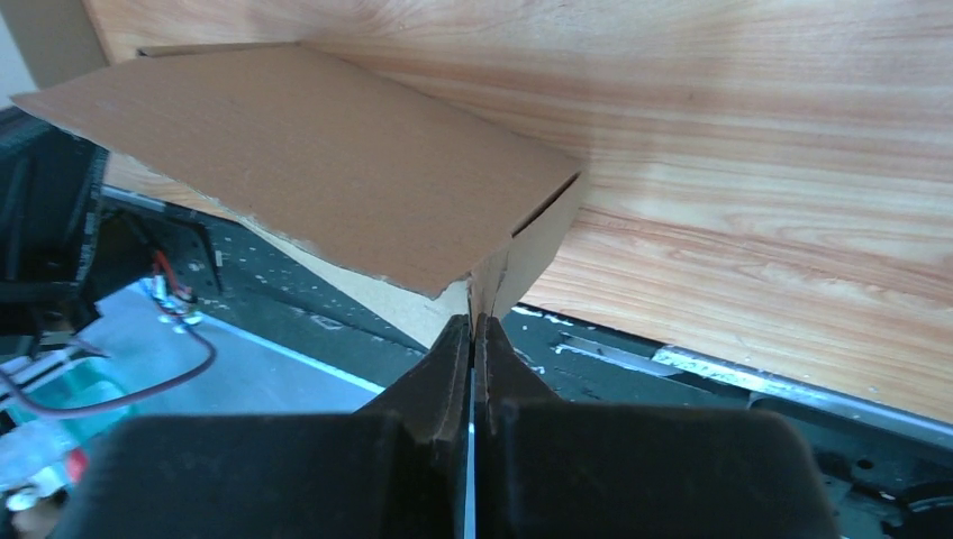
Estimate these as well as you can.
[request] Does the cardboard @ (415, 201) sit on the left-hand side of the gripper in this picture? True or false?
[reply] True
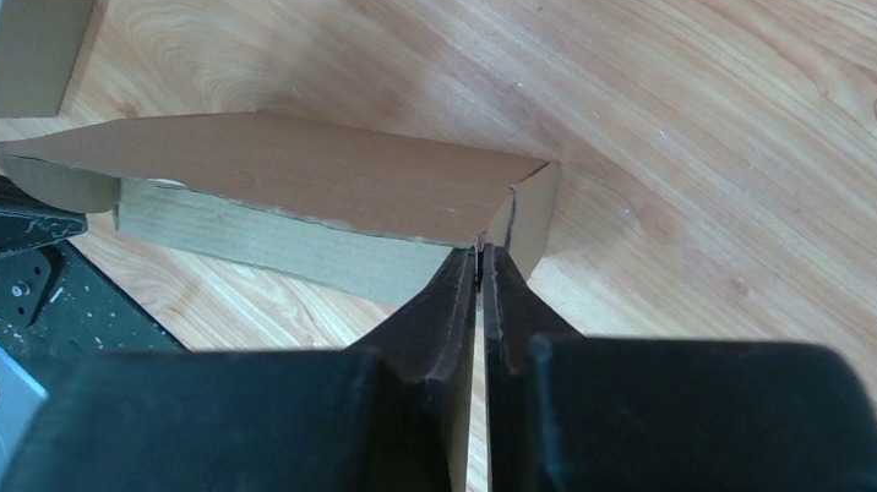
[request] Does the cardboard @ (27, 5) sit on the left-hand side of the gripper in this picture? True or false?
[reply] True
